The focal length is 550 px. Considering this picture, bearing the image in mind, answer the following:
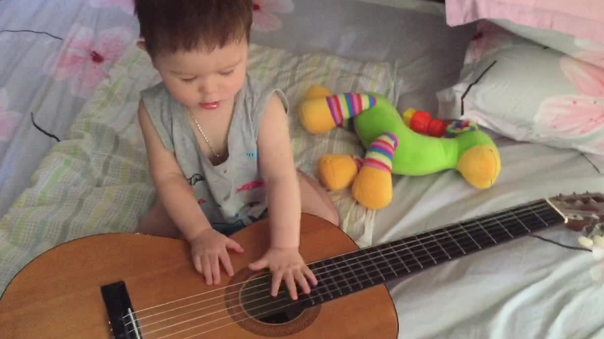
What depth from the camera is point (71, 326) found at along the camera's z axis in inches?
27.5

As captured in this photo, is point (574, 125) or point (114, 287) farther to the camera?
point (574, 125)

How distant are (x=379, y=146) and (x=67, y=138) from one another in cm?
63

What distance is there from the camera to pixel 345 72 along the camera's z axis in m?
1.30

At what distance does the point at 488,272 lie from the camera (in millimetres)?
898

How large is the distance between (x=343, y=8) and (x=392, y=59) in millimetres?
238

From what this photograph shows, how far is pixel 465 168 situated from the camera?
3.43 feet

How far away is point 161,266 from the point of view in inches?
31.2

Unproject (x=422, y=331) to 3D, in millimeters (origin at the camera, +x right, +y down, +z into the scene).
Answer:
(182, 247, 838)

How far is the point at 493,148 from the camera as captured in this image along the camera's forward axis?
1051 millimetres

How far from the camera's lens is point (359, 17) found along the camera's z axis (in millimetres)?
1482

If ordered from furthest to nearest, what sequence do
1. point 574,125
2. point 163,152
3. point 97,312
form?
point 574,125, point 163,152, point 97,312

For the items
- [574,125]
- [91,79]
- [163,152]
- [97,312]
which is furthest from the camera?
[91,79]

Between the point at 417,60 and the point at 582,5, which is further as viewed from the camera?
the point at 417,60

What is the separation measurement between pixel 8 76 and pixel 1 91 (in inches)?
2.2

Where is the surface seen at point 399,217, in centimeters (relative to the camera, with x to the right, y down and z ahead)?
(18, 9, 101)

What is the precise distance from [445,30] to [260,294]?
3.07 ft

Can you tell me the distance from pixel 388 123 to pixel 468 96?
0.17 metres

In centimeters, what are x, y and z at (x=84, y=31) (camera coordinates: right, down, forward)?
(-54, -35, 138)

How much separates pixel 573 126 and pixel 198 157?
2.35 feet

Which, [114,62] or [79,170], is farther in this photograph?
[114,62]

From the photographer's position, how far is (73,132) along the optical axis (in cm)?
113

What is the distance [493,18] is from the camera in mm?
1026
